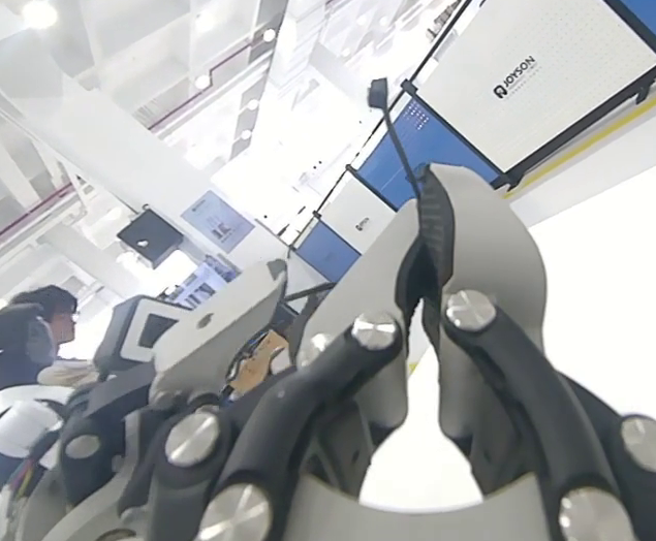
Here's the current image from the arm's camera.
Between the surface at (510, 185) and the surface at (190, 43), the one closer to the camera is the surface at (510, 185).
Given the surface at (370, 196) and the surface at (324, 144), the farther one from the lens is the surface at (324, 144).
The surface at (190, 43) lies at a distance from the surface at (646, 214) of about 8.37 m.
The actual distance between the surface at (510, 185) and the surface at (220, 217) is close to 3.84 m.
